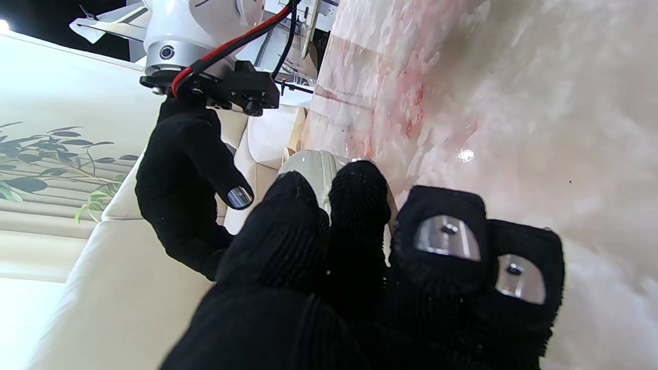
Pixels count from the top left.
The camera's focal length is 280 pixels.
Looking through the camera, the spot at pixel (136, 92) is about 873 mm away.
The spot at pixel (118, 300) lies at roughly 447 mm from the camera.
Seen from the camera, the spot at pixel (372, 146) lies at a depth of 326 mm.
The distance separating the spot at pixel (626, 189) and the spot at pixel (498, 187) is roughly 55 mm.
In the comparison between the spot at pixel (12, 267) and the spot at pixel (498, 187), the closer to the camera is the spot at pixel (498, 187).
